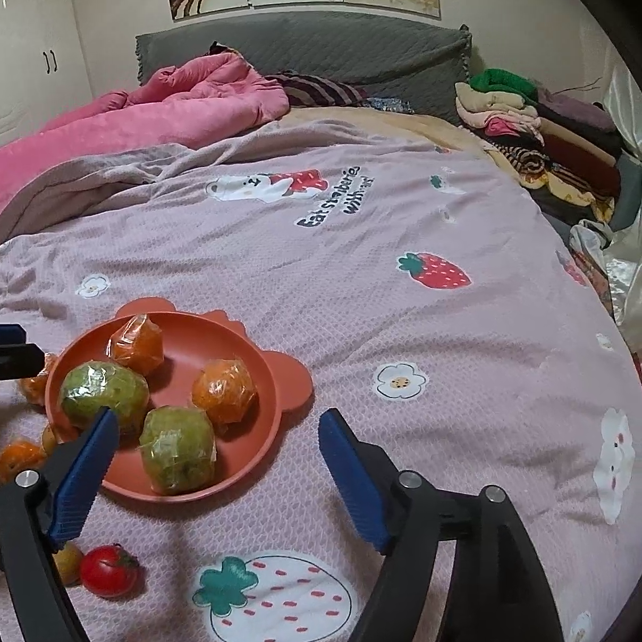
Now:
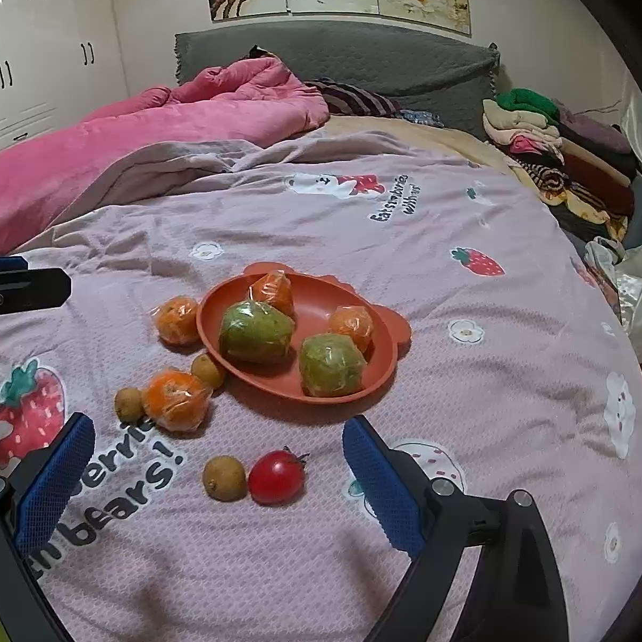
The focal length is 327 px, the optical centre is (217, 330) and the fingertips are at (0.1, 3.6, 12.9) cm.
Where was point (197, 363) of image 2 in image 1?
[45, 434]
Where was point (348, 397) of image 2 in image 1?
[190, 495]
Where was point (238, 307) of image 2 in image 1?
[80, 371]
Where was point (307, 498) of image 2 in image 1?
[146, 597]
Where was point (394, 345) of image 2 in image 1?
[277, 413]
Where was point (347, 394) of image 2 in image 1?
[188, 492]
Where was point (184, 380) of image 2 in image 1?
[22, 456]
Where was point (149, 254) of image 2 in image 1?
[37, 294]
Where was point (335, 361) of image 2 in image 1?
[161, 455]
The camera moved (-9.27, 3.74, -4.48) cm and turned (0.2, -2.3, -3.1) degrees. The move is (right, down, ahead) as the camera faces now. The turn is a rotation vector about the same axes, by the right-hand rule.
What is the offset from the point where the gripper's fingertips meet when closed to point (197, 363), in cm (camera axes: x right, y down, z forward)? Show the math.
Same point in image 1: (45, 434)
Lens distortion: too large to triangulate
Depth by eye ≈ 22.8 cm
Right of the camera = (x - centre x) * depth / focal length = (197 - 217) * 22.8 / 327 = -1.4 cm
Down from the camera = (y - centre y) * depth / focal length = (363 - 330) * 22.8 / 327 = 2.3 cm
From the fingertips = (right, down, depth) - fingertips = (-1.4, 2.3, 22.8) - (0.1, 3.6, 12.9) = (-1.5, -1.3, 9.9) cm
Is that point where the fingertips would close? no
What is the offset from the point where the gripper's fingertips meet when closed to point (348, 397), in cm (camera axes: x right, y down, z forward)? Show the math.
Same point in image 1: (190, 495)
Lens distortion: too large to triangulate
Depth by eye ≈ 18.3 cm
Right of the camera ≈ 7.9 cm
Down from the camera ≈ 4.1 cm
From the fingertips = (right, down, depth) - fingertips = (7.9, 4.1, 18.3) - (0.1, 3.6, 12.9) = (7.8, 0.5, 5.4) cm
Is that point where the fingertips would close? no
